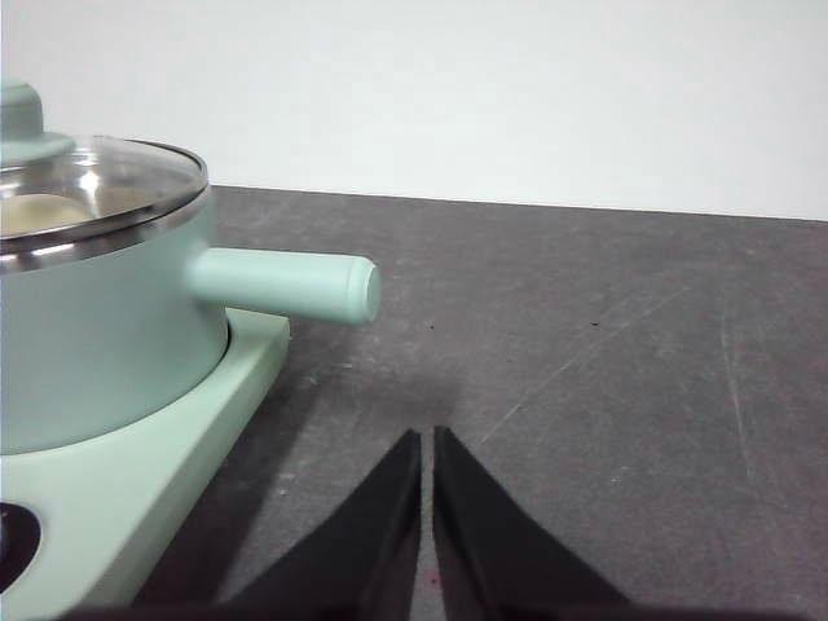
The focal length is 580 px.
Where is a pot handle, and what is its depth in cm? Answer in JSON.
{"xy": [291, 283], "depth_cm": 25.3}
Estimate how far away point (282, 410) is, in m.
0.356
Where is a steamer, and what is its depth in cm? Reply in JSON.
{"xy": [105, 325], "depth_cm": 23.4}
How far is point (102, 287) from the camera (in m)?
0.228
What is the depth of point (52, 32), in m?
0.697
